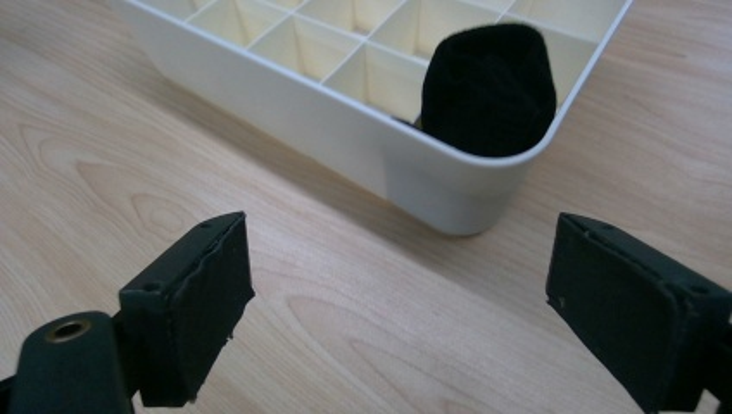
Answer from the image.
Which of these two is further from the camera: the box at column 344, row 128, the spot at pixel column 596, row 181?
spot at pixel column 596, row 181
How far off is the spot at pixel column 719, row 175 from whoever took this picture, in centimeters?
21.1
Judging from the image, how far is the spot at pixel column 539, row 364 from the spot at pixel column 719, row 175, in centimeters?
15.6
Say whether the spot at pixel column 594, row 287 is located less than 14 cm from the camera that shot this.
yes
